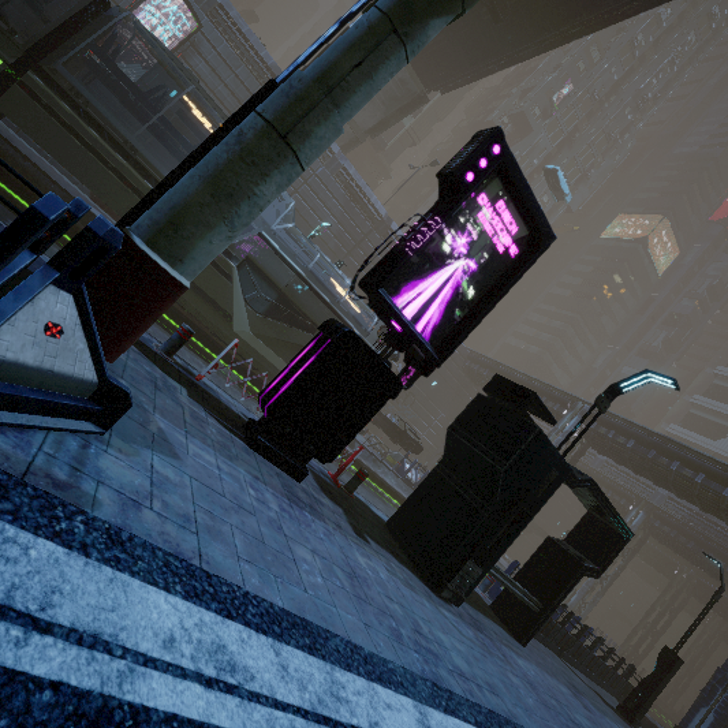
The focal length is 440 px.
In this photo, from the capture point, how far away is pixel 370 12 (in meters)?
4.51

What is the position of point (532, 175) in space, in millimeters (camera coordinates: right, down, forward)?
(22550, -25384, 57022)

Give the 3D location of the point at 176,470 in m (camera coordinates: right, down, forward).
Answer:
(-1.69, 0.95, 4.05)

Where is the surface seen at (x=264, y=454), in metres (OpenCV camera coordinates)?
(-1.46, 1.31, 6.52)

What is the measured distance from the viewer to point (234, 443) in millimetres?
6017

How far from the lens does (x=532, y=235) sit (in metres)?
7.48

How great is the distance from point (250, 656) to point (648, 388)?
8245cm

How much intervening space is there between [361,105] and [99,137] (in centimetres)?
1032

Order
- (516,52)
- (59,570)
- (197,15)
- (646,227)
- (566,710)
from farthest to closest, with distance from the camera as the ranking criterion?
(646,227)
(197,15)
(516,52)
(566,710)
(59,570)

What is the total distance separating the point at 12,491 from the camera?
2388 millimetres

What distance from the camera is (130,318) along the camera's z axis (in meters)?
4.38

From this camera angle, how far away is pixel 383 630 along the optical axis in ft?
15.5

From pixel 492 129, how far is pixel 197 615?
714 cm

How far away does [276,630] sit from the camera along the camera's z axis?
3227 mm

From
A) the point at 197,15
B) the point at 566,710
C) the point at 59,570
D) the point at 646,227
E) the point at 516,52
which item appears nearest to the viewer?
the point at 59,570

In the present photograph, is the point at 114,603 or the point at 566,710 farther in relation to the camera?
the point at 566,710

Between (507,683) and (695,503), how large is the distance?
24548mm

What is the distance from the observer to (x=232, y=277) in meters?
14.1

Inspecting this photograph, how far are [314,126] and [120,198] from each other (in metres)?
10.4

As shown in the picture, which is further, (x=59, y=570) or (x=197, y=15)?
(x=197, y=15)

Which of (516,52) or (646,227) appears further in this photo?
(646,227)

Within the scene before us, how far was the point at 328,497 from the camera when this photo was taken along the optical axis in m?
7.60

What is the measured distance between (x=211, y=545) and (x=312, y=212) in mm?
31042
